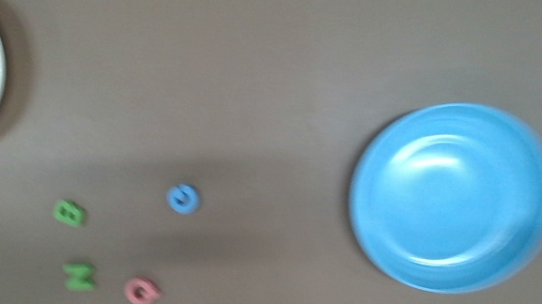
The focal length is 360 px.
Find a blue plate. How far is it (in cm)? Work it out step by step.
Pixel: (450, 197)
Edge pixels: (451, 104), (451, 292)
Span in the image = 292 - 104 = 188 px
Actual span ≈ 19.6 cm
Depth = focal length · actual span / span in the image = 360 · 19.6 / 188 = 37.5 cm
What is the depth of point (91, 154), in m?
0.42
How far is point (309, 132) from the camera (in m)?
0.40
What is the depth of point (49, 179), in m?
0.43
